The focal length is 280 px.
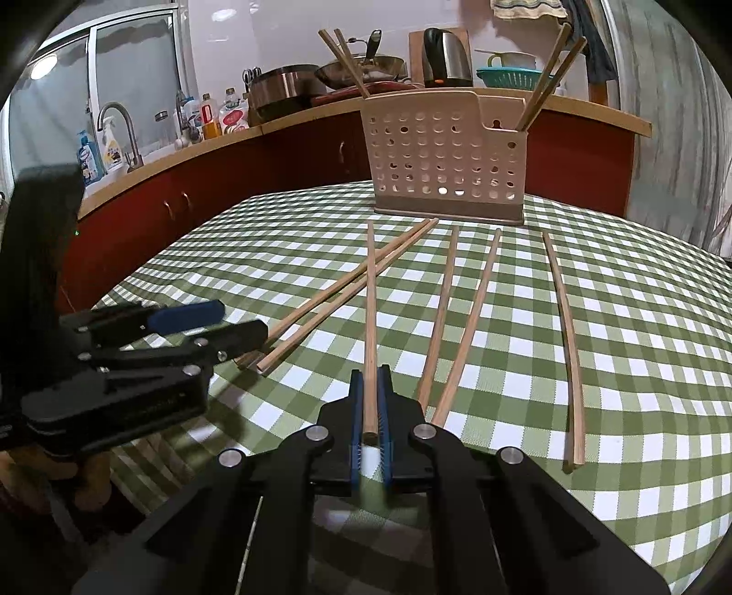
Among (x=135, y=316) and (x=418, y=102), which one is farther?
(x=418, y=102)

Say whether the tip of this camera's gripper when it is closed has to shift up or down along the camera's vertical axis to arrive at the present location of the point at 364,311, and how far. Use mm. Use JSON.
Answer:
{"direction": "up", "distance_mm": 35}

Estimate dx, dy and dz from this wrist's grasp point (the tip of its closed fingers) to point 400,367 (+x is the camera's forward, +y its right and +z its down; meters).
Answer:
(0.019, 0.016, -0.005)

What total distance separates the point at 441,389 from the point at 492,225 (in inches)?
8.60

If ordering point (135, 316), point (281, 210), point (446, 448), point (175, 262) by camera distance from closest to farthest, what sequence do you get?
point (446, 448) < point (135, 316) < point (175, 262) < point (281, 210)

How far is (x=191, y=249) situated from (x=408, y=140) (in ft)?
1.162

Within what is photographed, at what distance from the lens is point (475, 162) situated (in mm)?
246

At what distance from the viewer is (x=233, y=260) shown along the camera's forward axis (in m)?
0.296

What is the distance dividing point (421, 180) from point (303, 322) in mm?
208

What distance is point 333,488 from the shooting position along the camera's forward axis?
6.4cm

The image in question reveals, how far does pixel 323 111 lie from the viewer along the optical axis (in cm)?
64.7

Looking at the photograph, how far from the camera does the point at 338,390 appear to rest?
0.143 meters

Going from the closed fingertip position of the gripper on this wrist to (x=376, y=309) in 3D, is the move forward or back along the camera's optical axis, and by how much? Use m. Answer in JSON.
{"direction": "forward", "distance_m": 0.060}

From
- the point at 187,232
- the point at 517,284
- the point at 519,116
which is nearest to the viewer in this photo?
the point at 517,284

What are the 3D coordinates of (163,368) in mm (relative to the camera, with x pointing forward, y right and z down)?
(86, -80, 23)

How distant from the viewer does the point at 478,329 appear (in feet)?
0.526

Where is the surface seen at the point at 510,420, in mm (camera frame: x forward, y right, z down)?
(111, 66, 52)

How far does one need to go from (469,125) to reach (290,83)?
94.0cm

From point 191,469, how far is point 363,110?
1.160 ft

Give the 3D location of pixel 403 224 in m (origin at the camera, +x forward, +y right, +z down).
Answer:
(0.300, 0.039, -0.093)

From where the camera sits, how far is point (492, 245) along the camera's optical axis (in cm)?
23.7

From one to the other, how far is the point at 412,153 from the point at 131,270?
71.7 cm

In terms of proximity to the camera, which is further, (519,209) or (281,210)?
(281,210)

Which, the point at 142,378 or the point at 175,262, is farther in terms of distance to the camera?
the point at 175,262

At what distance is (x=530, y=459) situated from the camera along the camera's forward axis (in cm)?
6.1

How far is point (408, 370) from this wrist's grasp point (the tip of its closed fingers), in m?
0.026

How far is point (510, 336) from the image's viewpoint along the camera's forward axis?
15.2 cm
